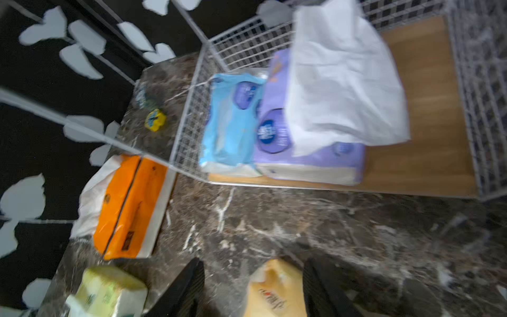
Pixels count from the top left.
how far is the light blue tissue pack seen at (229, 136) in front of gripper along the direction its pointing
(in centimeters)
15.7cm

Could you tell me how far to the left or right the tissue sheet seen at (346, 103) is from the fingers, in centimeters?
right: 7.4cm

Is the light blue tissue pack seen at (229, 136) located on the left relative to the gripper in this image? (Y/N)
Y

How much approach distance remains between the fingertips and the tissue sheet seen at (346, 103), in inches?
3.3in

